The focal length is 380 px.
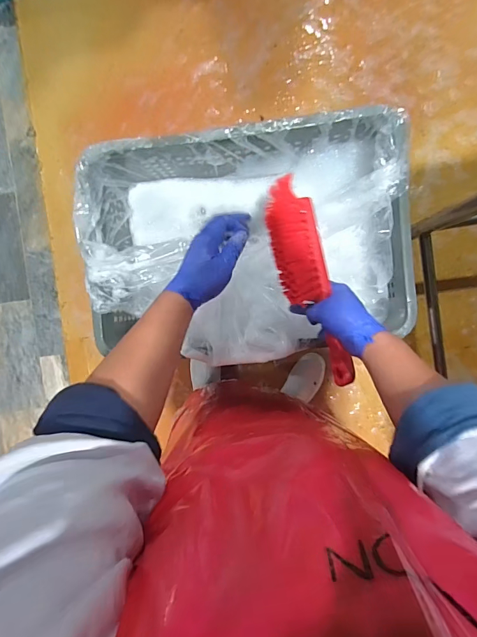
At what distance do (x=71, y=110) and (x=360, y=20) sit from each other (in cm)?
102.6

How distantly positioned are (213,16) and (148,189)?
3.056 ft

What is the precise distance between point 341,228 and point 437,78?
94.0 centimetres

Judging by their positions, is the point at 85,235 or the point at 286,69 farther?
the point at 286,69

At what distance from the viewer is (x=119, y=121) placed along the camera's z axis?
1.333m

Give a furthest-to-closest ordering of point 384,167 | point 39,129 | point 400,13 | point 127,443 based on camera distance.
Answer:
point 39,129
point 400,13
point 384,167
point 127,443

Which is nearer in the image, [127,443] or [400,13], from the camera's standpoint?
[127,443]

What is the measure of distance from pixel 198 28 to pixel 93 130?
501mm

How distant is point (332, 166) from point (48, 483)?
628mm

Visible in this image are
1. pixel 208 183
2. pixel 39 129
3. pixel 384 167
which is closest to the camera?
pixel 384 167

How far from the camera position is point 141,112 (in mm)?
1325

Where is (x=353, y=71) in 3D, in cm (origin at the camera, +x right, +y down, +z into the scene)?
(37.8, -80.9, 125.8)

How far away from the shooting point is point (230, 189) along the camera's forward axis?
75.9 cm

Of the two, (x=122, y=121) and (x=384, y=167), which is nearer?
(x=384, y=167)

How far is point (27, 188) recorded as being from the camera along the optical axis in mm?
1406

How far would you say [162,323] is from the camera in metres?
0.436

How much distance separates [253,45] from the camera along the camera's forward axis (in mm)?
1299

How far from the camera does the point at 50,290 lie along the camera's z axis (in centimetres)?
141.9

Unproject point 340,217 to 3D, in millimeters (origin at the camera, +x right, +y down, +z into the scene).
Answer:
(171, -167, 639)

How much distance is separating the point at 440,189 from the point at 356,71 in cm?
47.5

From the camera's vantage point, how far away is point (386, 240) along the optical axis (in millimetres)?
615

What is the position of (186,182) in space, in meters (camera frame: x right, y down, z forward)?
(-0.106, -0.275, 0.779)

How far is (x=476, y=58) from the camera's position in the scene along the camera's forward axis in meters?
1.217
